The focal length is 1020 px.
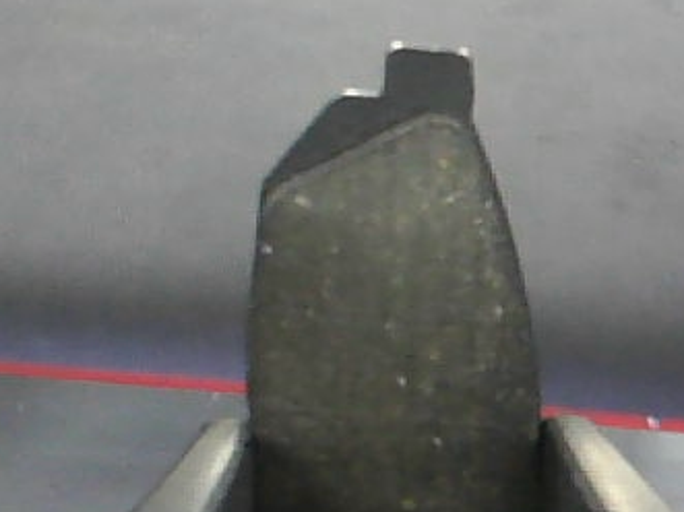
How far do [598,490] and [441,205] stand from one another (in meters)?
0.039

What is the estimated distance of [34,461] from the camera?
1.558 meters

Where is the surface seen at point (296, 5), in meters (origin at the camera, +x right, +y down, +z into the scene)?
(-0.038, -0.211, 0.859)

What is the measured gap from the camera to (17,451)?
1.582 m

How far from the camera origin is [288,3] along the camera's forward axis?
860 mm

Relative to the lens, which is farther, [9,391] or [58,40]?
[9,391]

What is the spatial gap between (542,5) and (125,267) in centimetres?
42.6

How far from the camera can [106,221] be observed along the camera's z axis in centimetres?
61.9

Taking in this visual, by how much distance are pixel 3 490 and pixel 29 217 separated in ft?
3.303

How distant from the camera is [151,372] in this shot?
0.589 meters

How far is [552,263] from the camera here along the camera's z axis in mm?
554

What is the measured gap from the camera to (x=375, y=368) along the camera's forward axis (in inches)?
4.74

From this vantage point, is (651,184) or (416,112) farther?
(651,184)

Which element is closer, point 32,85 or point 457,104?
point 457,104

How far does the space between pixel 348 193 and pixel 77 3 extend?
2.705 ft

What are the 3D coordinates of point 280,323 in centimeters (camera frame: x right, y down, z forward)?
(-0.7, 0.8, 12.1)

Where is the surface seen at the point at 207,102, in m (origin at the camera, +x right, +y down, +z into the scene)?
(-0.095, -0.109, 0.726)

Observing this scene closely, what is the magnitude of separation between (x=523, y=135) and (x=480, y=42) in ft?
0.478

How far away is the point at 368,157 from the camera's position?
12.5 cm

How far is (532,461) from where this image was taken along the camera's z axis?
0.394 ft

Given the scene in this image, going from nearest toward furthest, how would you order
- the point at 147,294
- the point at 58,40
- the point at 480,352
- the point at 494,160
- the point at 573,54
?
the point at 480,352 < the point at 147,294 < the point at 494,160 < the point at 573,54 < the point at 58,40

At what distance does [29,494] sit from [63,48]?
2.904 ft

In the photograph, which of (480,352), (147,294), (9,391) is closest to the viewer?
(480,352)
